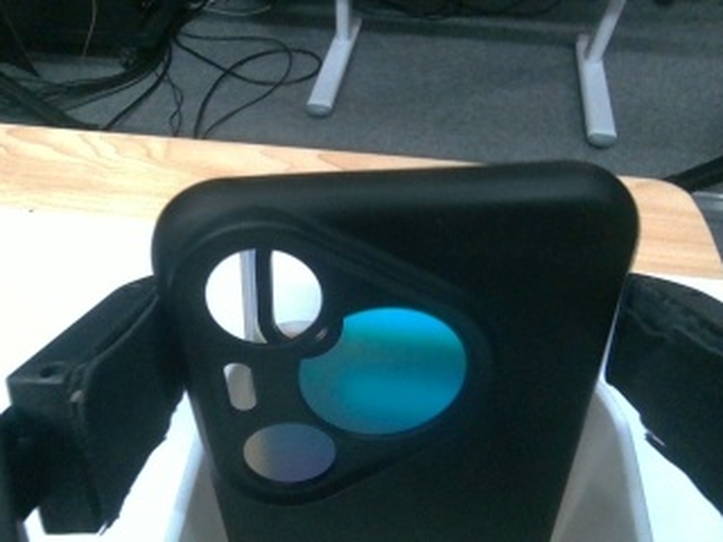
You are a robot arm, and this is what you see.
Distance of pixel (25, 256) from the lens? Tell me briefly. Pixel (25, 256) has a depth from the camera of 10.3 inches.
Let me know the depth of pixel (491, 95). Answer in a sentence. From the look of it, pixel (491, 95) is 56.4 inches from the camera.
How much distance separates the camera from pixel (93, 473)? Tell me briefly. The camera depth at pixel (93, 473) is 2.5 inches.
